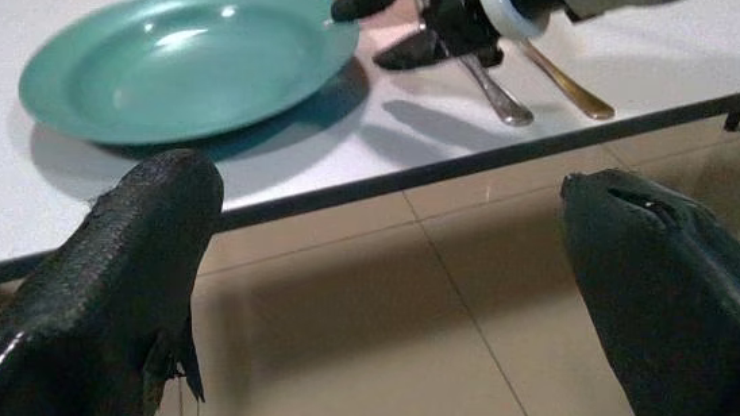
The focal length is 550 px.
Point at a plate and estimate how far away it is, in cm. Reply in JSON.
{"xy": [189, 61], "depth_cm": 41.3}
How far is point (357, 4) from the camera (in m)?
0.32
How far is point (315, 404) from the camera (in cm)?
87.1
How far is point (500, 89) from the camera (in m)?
0.37
